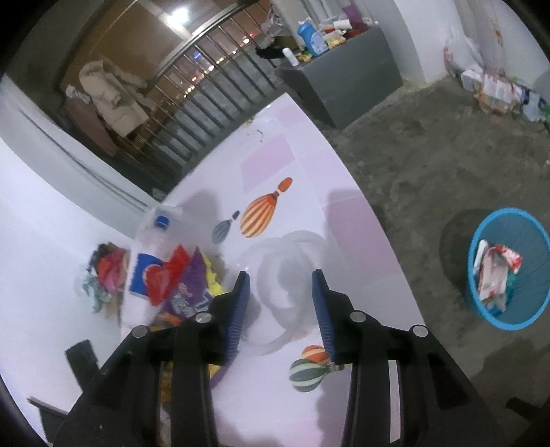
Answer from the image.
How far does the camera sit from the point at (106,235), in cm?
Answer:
Around 120.3cm.
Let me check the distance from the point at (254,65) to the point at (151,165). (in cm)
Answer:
Around 179.3cm.
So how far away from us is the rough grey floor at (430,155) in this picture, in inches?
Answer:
Around 26.3in.
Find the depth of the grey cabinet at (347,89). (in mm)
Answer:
Around 877mm.
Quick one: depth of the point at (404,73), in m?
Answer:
Around 0.884m.
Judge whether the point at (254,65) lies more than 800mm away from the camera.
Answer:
Yes.
